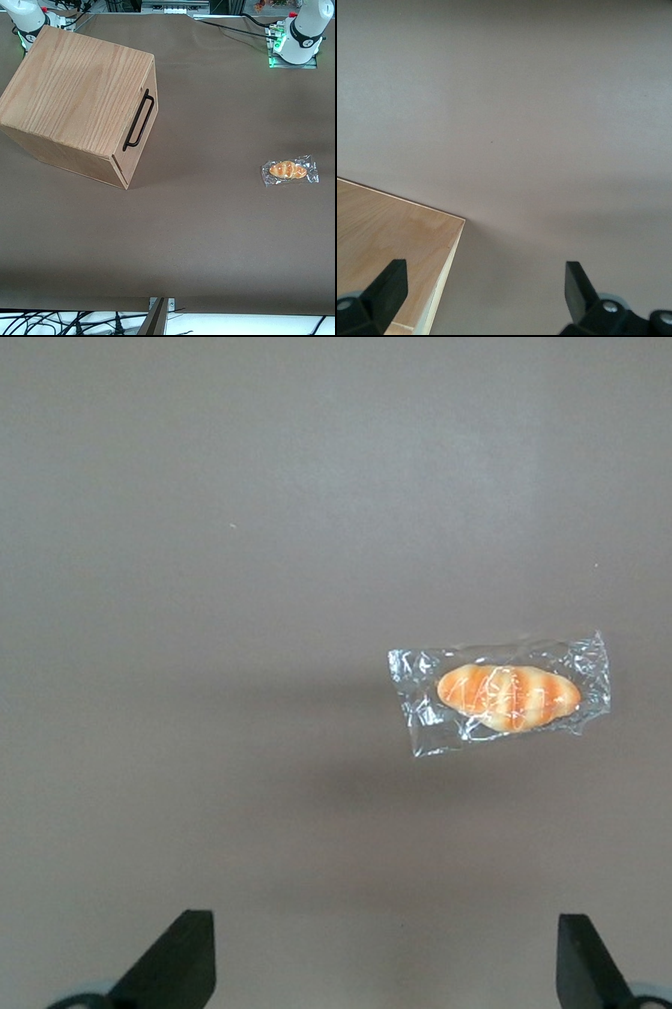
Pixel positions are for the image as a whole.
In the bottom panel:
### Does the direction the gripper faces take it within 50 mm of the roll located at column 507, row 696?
nope

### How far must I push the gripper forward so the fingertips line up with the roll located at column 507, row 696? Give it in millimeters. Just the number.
376

